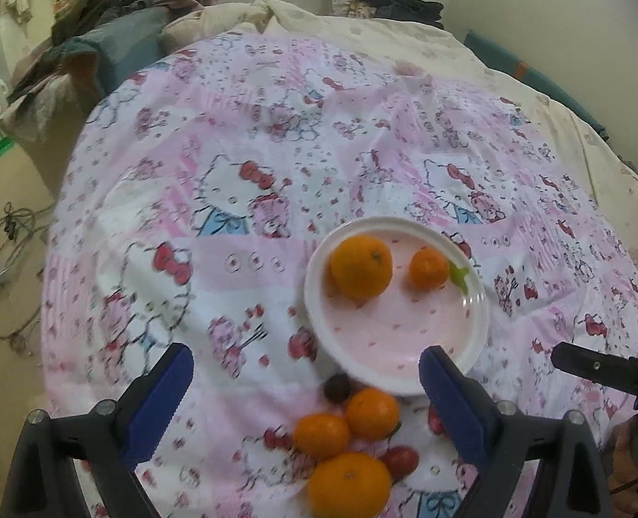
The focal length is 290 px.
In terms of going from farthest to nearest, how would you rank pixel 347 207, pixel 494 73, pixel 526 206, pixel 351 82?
pixel 494 73, pixel 351 82, pixel 526 206, pixel 347 207

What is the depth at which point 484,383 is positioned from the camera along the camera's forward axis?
243 millimetres

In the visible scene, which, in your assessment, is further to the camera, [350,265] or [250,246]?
[250,246]

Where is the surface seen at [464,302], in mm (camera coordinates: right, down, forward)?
(164, 48, 290)

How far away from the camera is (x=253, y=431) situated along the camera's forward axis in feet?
0.637

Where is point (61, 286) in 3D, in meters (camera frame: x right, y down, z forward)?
(-0.291, 0.029, 0.225)

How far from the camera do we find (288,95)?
0.427 meters

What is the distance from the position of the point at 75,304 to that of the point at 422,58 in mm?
1228

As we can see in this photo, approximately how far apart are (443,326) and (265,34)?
779 millimetres

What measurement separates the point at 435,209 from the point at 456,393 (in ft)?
1.116

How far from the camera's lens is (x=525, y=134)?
0.604 metres

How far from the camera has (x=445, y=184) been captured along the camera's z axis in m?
0.410

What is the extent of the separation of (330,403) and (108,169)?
38.1cm

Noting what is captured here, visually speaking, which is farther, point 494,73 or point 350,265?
point 494,73

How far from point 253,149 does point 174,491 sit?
402mm

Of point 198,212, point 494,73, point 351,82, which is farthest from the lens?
point 494,73

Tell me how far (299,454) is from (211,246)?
209 mm

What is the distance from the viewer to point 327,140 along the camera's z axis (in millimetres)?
409

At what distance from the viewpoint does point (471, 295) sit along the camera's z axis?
28.7 cm

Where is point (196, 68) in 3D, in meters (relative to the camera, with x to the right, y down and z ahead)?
(-0.217, -0.349, 0.401)

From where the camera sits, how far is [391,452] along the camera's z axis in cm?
19.5

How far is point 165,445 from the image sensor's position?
0.532ft
